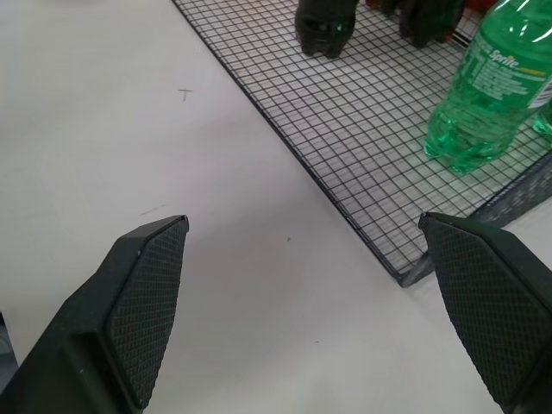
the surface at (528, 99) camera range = 21.2cm.
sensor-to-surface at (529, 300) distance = 6.1cm.
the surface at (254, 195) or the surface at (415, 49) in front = The surface at (254, 195).
